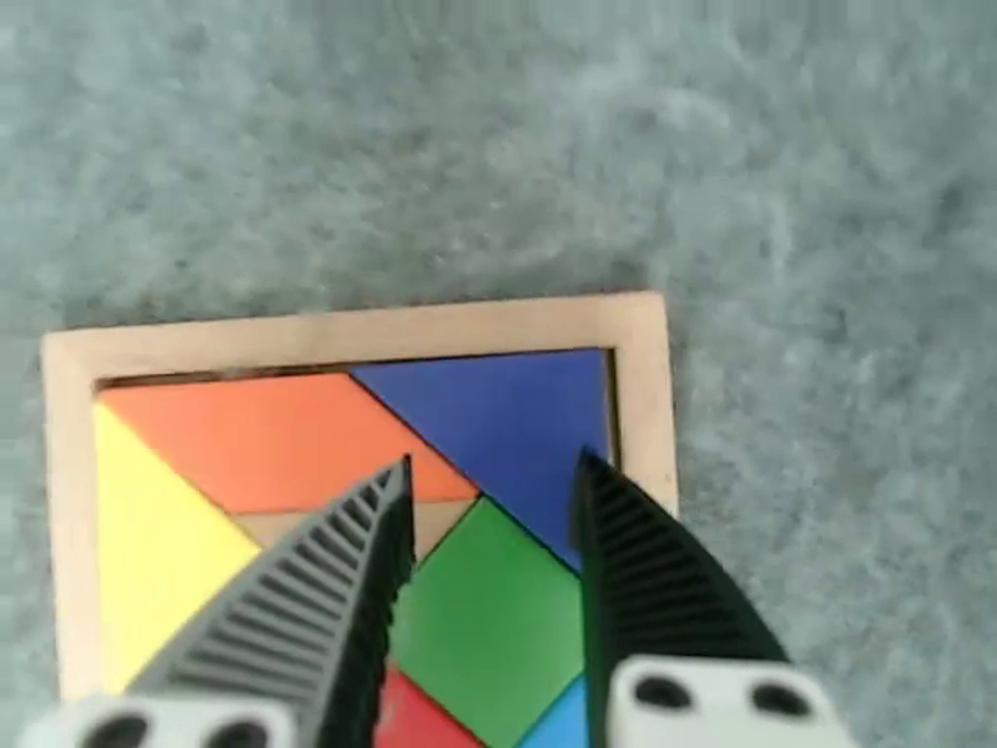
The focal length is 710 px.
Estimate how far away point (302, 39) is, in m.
0.143
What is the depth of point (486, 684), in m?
0.133
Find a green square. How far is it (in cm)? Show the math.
Pixel: (489, 600)
Opposite edges: (431, 698), (555, 558)
Size in pixels = √((555 - 431)² + (698 - 558)²) = 187 px
Actual size ≈ 3.5 cm
Depth = focal length · actual size / size in pixels = 710 · 3.5 / 187 = 13.3 cm
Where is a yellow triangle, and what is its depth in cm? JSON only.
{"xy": [148, 563], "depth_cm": 13.5}
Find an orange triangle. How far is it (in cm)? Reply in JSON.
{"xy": [265, 437], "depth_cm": 13.4}
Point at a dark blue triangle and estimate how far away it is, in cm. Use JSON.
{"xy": [500, 407], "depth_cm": 13.4}
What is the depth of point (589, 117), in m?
0.138
